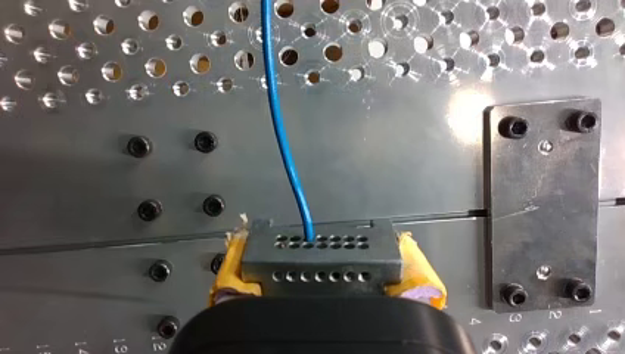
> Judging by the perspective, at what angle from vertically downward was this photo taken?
10 deg.
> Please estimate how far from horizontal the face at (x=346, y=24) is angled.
0 deg.
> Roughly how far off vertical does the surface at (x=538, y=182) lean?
89 deg.
